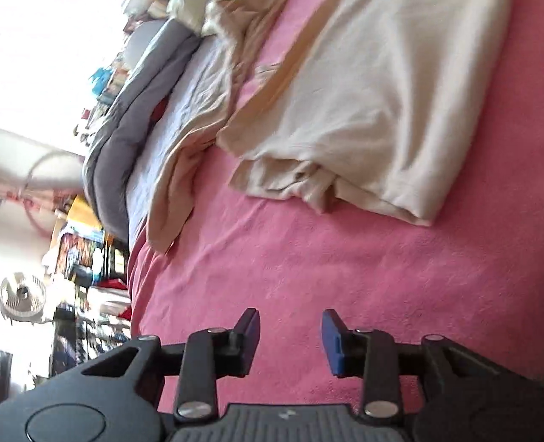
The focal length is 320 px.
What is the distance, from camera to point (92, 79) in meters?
2.427

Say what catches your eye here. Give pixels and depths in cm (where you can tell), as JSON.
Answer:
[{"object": "fan", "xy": [22, 297], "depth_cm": 104.5}, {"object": "tan garment", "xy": [204, 106]}, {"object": "cream garment", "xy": [391, 93], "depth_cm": 19.2}, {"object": "pink blanket", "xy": [331, 272], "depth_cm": 18.8}, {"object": "grey duvet", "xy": [127, 119], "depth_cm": 95.3}]

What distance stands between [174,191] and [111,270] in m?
1.562

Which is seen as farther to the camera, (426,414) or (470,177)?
(470,177)

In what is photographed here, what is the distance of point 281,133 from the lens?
272 mm

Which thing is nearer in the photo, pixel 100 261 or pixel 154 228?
pixel 154 228

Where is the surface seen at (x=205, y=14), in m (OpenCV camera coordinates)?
(-0.218, -0.652, 0.834)

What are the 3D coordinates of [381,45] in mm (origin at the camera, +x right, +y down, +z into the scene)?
(84, -141, 214)

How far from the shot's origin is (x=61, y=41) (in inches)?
86.14

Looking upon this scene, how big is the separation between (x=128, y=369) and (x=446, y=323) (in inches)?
4.98

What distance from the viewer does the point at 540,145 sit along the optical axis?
10.5 centimetres

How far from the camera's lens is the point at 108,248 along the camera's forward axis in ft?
6.098

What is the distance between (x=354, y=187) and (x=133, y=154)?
99.3 cm

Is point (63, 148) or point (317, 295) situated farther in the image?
point (63, 148)

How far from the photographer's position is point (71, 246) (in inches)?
68.39

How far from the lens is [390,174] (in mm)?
172

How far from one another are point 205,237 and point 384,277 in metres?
0.240

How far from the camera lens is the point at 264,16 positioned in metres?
0.511
